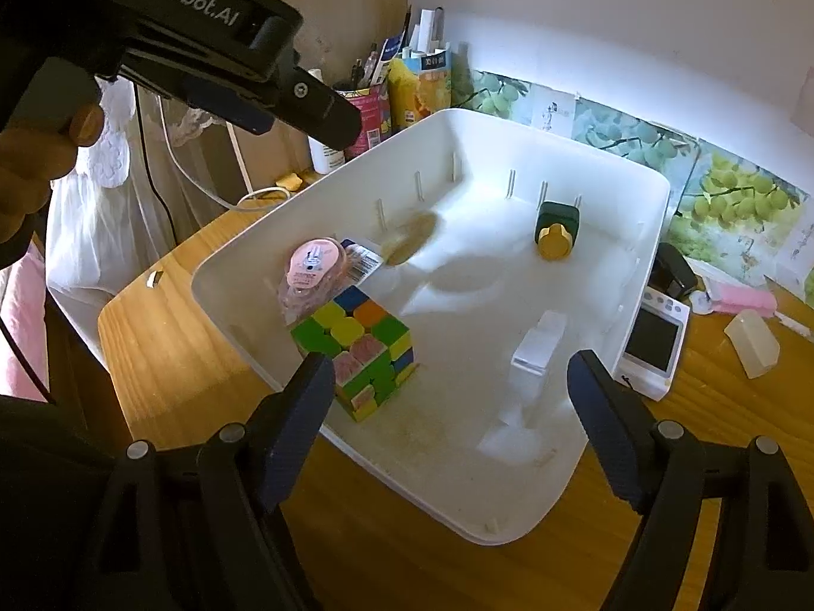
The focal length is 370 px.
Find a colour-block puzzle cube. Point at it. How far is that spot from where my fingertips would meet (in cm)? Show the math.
Where the fingertips would meet: at (456, 359), depth ≈ 12.9 cm
Colour-block puzzle cube: at (366, 343), depth ≈ 20.3 cm
Forward = object depth − fingertip depth = 20.3 − 12.9 = 7.4 cm
Right of the fingertips ≈ -5.1 cm
Down from the fingertips ≈ 1.2 cm
Distance = √(forward² + right² + down²) = √(7.4² + (-5.1)² + 1.2²) = 9.1 cm
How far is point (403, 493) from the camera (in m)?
0.12
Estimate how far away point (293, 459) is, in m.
0.07
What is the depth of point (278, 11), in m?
0.06
